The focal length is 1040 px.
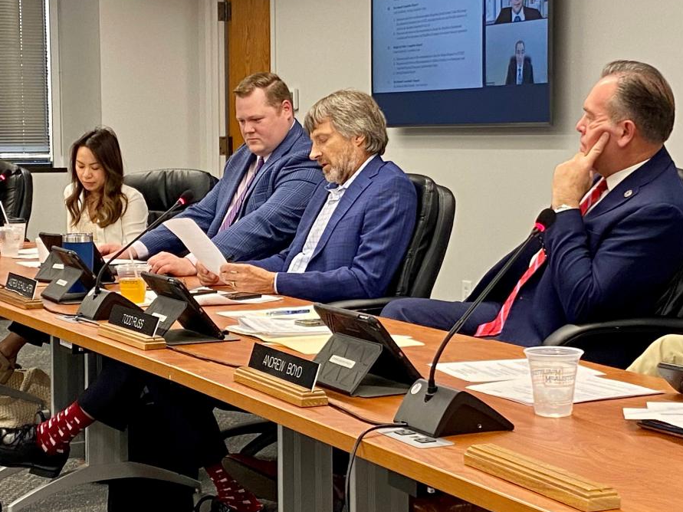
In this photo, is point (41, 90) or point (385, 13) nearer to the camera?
point (385, 13)

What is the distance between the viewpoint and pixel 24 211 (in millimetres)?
4914

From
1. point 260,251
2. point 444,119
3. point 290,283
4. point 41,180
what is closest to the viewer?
point 290,283

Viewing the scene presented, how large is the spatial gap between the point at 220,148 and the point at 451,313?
4.11m

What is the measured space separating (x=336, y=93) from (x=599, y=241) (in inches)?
42.6

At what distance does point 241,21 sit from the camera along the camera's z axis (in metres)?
6.40

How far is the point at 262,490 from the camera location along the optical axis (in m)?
2.30

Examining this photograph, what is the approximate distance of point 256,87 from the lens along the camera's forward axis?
3606 mm

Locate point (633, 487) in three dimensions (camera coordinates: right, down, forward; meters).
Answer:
(0.32, 0.25, 1.13)

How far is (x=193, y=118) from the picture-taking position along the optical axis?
22.2 feet

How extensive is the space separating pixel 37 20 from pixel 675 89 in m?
4.35

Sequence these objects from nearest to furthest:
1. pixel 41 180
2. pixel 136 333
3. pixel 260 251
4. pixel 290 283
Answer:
pixel 136 333, pixel 290 283, pixel 260 251, pixel 41 180

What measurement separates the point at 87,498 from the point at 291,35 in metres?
3.59

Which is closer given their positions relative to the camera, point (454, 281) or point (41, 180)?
point (454, 281)

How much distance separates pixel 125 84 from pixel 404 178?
3924 millimetres

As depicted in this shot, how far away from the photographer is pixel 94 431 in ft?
8.61

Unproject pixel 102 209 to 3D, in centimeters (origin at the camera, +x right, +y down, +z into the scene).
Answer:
(-96, -19, 415)

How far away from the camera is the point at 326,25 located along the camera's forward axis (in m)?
5.68

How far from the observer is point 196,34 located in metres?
6.71

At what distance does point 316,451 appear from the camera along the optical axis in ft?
5.76

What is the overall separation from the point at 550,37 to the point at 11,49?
381cm

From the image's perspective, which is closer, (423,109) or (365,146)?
(365,146)

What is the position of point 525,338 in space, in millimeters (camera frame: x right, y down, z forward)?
(432, 194, 2442)
